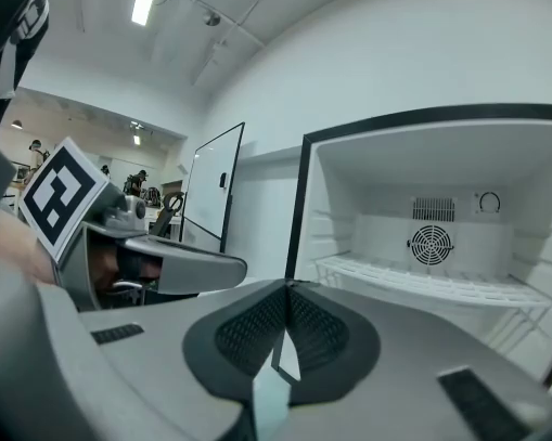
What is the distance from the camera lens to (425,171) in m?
0.213

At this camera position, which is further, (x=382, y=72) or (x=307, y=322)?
(x=382, y=72)

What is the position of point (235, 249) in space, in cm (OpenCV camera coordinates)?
(-36.9, 27.3, 150.3)

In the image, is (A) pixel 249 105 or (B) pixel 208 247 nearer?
(A) pixel 249 105

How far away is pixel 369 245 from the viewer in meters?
0.353

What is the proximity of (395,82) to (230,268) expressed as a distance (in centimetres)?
96.5

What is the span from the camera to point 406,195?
295mm

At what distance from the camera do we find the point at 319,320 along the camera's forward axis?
7.6 centimetres

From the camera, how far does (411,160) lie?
0.643 ft

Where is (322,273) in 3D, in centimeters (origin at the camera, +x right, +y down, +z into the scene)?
(8.4, 9.9, 29.1)

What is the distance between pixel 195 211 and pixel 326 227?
1.684 m

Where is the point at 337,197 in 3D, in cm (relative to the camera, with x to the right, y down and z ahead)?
(11.6, -4.1, 29.3)

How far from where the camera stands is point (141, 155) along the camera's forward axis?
367.1 centimetres

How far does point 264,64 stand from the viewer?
1.359 meters

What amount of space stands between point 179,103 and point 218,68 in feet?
3.169

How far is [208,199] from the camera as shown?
1.404 metres

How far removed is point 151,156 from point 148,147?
0.266m

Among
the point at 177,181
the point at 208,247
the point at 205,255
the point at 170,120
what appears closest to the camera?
the point at 205,255

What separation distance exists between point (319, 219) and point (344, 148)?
0.120 m

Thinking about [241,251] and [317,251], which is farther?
[241,251]

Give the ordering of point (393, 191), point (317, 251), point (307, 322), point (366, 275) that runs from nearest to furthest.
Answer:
point (307, 322) < point (366, 275) < point (317, 251) < point (393, 191)

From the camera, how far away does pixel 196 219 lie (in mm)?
1619

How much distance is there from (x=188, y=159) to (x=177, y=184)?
2.743ft
